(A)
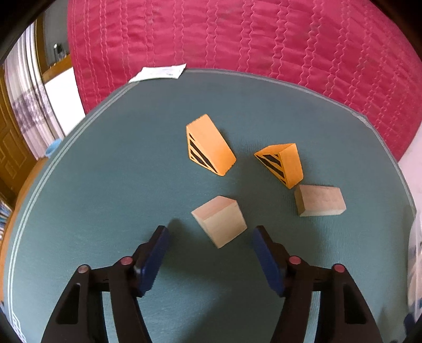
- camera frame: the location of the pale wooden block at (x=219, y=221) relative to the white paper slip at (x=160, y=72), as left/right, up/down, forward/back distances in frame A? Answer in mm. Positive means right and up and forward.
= (+146, -339, -241)
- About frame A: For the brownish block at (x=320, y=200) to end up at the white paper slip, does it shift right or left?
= left
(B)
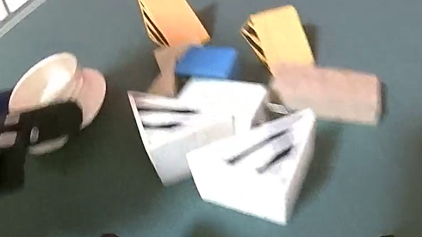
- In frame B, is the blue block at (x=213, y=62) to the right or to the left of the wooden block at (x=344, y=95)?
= left
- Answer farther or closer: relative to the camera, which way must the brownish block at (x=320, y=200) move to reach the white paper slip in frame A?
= farther
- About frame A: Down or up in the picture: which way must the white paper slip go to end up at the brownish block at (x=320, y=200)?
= down
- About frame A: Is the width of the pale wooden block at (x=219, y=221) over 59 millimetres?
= no
